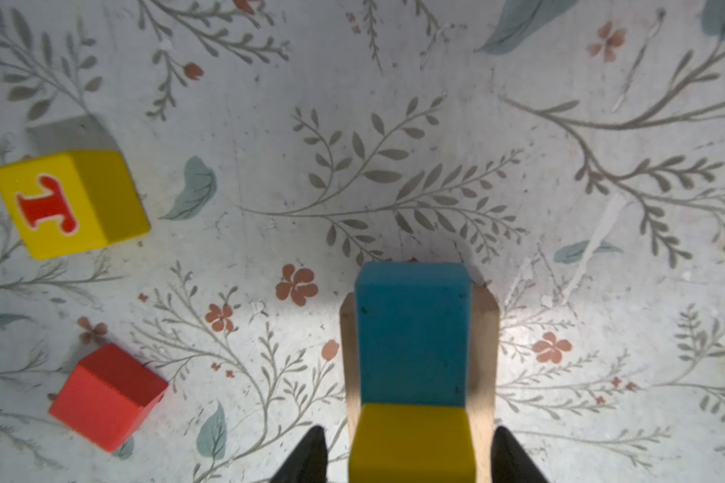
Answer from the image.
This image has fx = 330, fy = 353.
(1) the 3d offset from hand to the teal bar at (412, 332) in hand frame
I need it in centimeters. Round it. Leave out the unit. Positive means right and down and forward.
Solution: [0, -3, 1]
